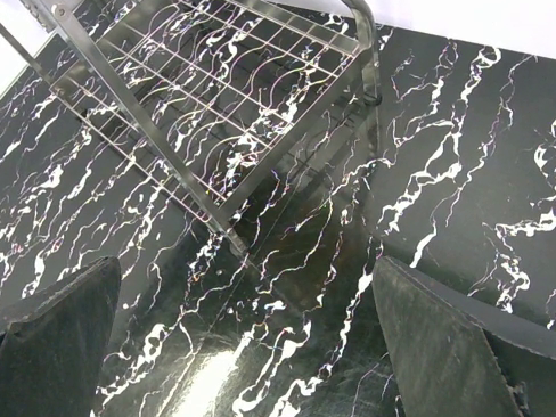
(1) Quick one: depth of the point at (277, 19)? A rough figure will do.
Solution: Along the camera's viewing axis, the point at (277, 19) is 68 centimetres out.
(2) The point at (499, 2) is how far from the point at (215, 262)? A rough figure will do.
Solution: From the point at (215, 262) to the point at (499, 2) it is 45 centimetres.
(3) Estimate the camera's range to the point at (324, 258). A rough figure will do.
Solution: Looking through the camera, the point at (324, 258) is about 51 centimetres away.
(4) Distance of the point at (277, 19) relative to the point at (324, 258)? A rough figure will do.
Solution: A string stretched from the point at (324, 258) to the point at (277, 19) would measure 39 centimetres.
(5) Along the viewing direction, how far away is the point at (215, 262)? A rough figure will do.
Solution: The z-distance from the camera to the point at (215, 262) is 53 centimetres.
